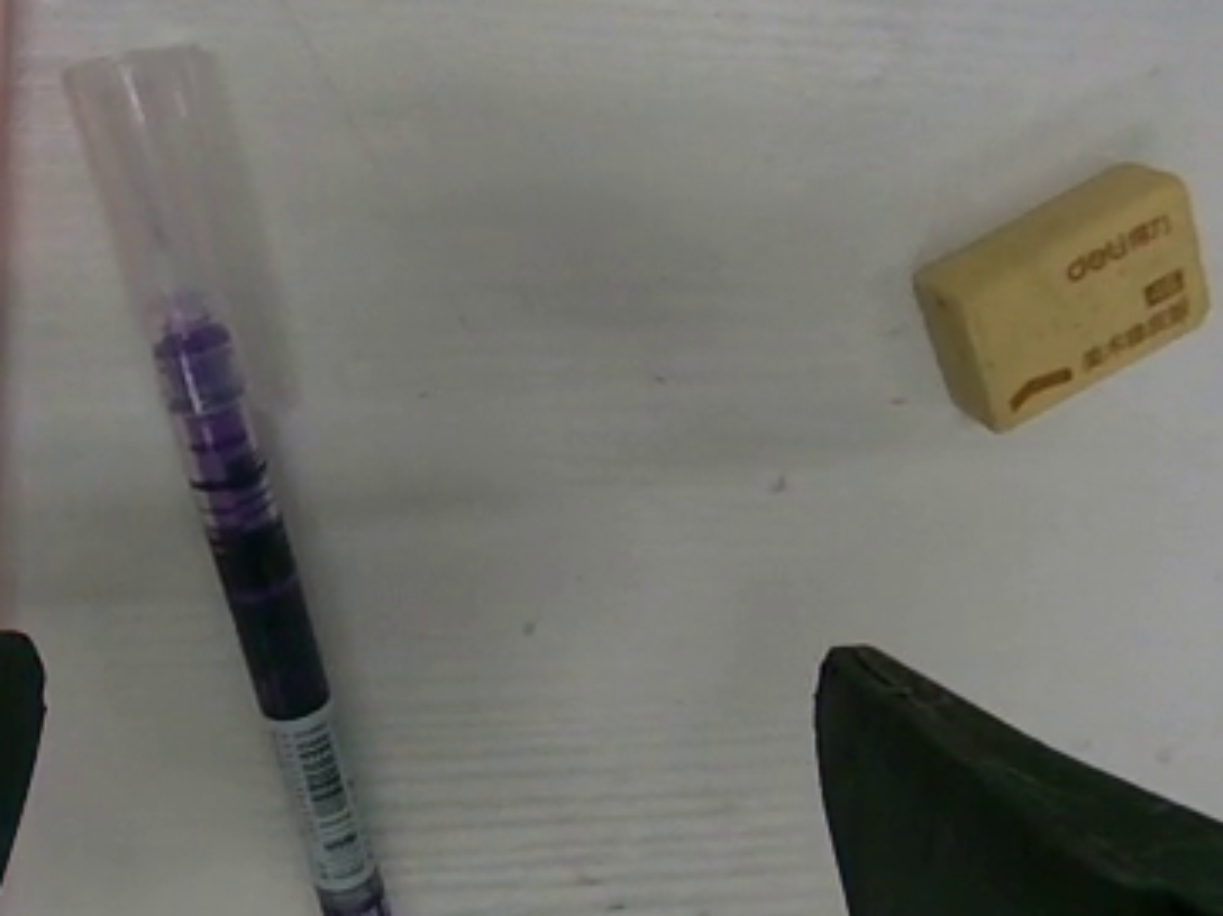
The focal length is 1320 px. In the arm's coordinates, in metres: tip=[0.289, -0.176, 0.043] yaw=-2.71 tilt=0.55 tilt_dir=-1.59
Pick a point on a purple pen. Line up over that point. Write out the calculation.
Purple pen: at (156, 133)
Going straight down, the gripper lands at: (377, 569)
Error right in the image ≈ -0.024 m
Error up in the image ≈ 0.056 m
Image right, in the arm's axes = (cos(yaw), sin(yaw)) = (cos(-2.71), sin(-2.71)) = (-0.908, -0.418)
Image up, in the arm's axes = (-sin(yaw), cos(yaw)) = (0.418, -0.908)
Move = error right · image right + error up · image up = -0.024 · (-0.908, -0.418) + 0.056 · (0.418, -0.908) = (0.045, -0.041) m
New position = tip + move = (0.289, -0.176) + (0.045, -0.041) = (0.334, -0.217) m
Distance to move = √(0.045² + (-0.041)²) = 0.061 m
Lined up before the move (within 0.02 m)? 0.061 ≥ 0.02, so no
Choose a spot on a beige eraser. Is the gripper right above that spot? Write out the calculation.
Beige eraser: at (1076, 291)
Going straight down, the gripper lands at: (377, 569)
Error right in the image ≈ 0.087 m
Error up in the image ≈ 0.036 m
Image right, in the arm's axes = (cos(yaw), sin(yaw)) = (cos(-2.71), sin(-2.71)) = (-0.908, -0.418)
Image up, in the arm's axes = (-sin(yaw), cos(yaw)) = (0.418, -0.908)
Move = error right · image right + error up · image up = 0.087 · (-0.908, -0.418) + 0.036 · (0.418, -0.908) = (-0.064, -0.069) m
New position = tip + move = (0.289, -0.176) + (-0.064, -0.069) = (0.225, -0.245) m
Distance to move = √((-0.064)² + (-0.069)²) = 0.094 m
Lined up (within 0.02 m)? 0.094 ≥ 0.02, so no
